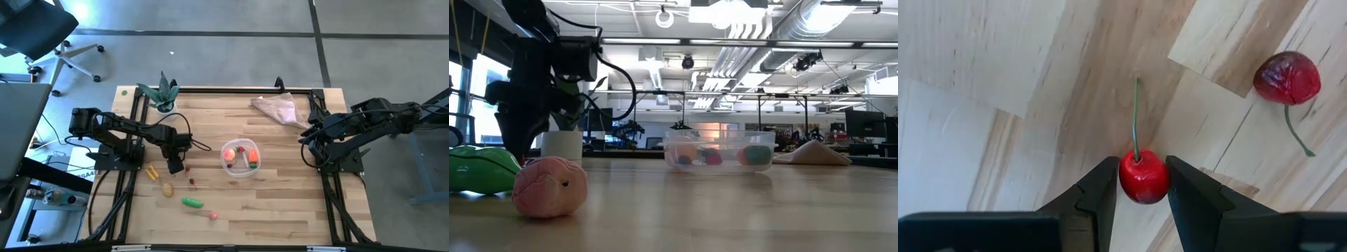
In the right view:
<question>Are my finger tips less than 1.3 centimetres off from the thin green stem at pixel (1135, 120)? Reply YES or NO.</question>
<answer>NO</answer>
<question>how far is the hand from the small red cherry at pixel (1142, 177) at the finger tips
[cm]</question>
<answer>Approx. 1.6 centimetres</answer>
